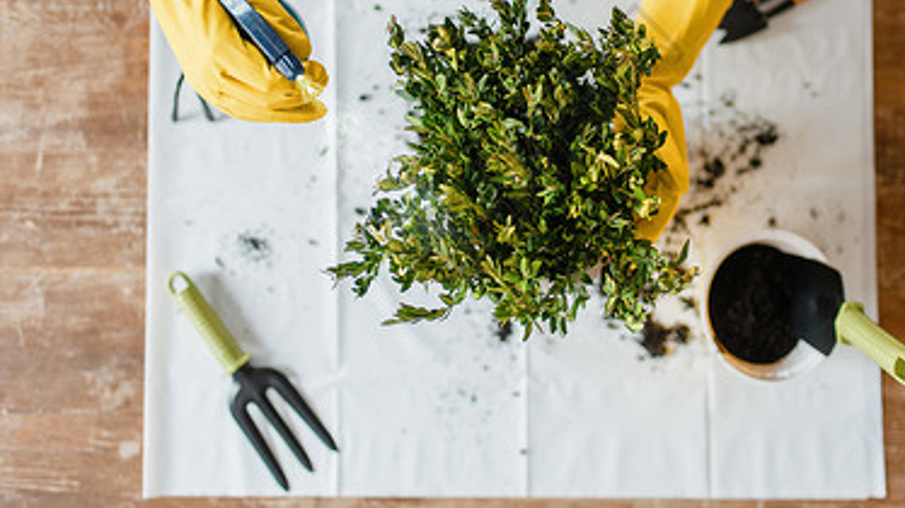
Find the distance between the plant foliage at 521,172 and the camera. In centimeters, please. Estimated at 70.4 cm.
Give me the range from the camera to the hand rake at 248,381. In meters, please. 0.981 m from the camera.
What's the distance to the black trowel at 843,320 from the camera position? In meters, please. Somewhere near 0.879 m.
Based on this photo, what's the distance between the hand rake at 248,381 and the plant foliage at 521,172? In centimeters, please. Around 45.1 cm.
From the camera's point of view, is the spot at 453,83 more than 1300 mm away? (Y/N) N
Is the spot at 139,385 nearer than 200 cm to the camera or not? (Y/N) Y
